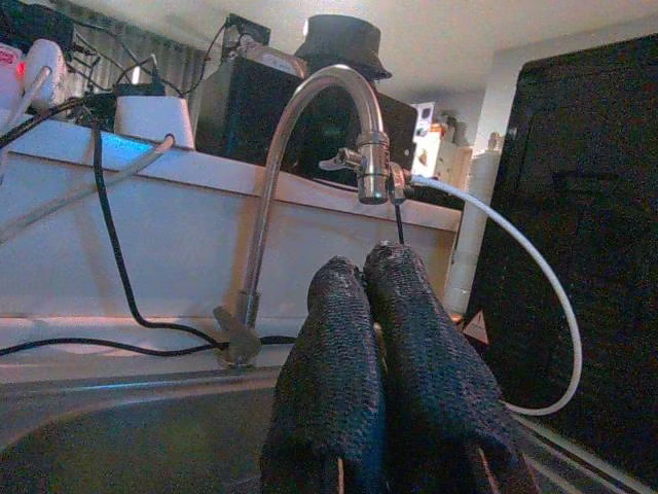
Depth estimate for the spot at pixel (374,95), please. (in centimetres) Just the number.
34.8
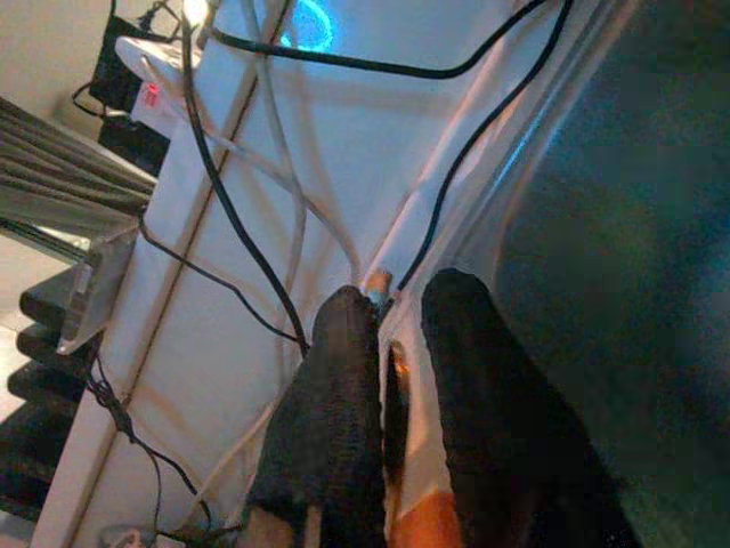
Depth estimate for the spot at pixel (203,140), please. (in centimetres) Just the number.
33.1
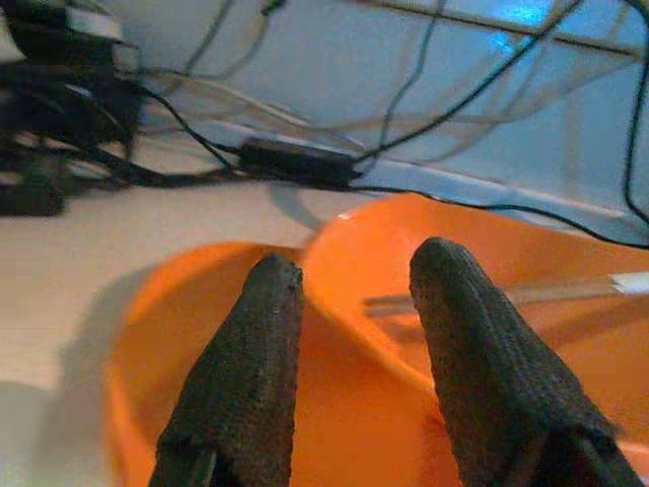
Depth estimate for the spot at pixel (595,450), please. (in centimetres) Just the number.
5.2
